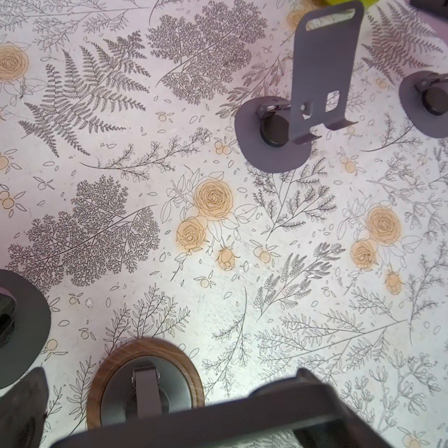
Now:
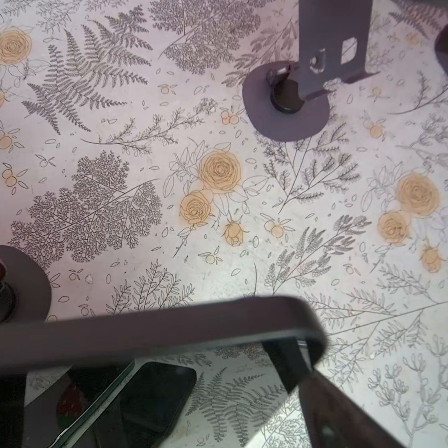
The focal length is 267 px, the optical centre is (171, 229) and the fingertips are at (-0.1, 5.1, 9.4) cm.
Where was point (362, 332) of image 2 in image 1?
[336, 349]
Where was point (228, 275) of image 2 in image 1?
[221, 298]
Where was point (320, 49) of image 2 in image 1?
[309, 98]
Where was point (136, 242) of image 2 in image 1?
[135, 266]
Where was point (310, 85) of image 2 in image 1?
[299, 128]
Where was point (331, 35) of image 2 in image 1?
[319, 86]
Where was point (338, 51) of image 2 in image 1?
[323, 101]
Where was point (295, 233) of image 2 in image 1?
[281, 259]
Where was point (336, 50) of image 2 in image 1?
[322, 100]
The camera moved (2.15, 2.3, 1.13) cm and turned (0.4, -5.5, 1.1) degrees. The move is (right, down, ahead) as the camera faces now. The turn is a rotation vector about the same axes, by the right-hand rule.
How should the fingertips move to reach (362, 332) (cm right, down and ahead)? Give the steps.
Match in image 1: (336, 349)
Lens distortion: small, but non-square pixels can throw off triangulation
Depth by eye ≈ 21.9 cm
Right of the camera ≈ 15.7 cm
Down from the camera ≈ 7.9 cm
From the fingertips = (right, down, depth) - fingertips = (15.7, 7.9, 21.9) - (-0.1, 5.1, 9.4) = (15.8, 2.8, 12.5) cm
Is that point where the fingertips would close? no
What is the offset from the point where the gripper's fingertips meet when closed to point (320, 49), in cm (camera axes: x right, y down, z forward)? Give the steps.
Match in image 1: (309, 98)
Lens distortion: small
With the camera's turn undone = (309, 98) rotated by (-0.4, 5.5, -1.1) degrees = (340, 90)
Parallax in y = 90 - 49 = 41 px
Pixels from centre = 90 - 229 = -139 px
Depth = (focal length × move down - pixels from centre × move ahead) / parallax = (267 × 2.3 - (-139) × 1.13) / 41 = (614.1 - (-157.07)) / 41 = 771.17 / 41 = 18.8 cm
Right of the camera ≈ 10.5 cm
Down from the camera ≈ -11.9 cm
From the fingertips = (right, down, depth) - fingertips = (10.5, -11.9, 18.8) - (-0.1, 5.1, 9.4) = (10.6, -17.0, 9.4) cm
Is that point where the fingertips would close? no
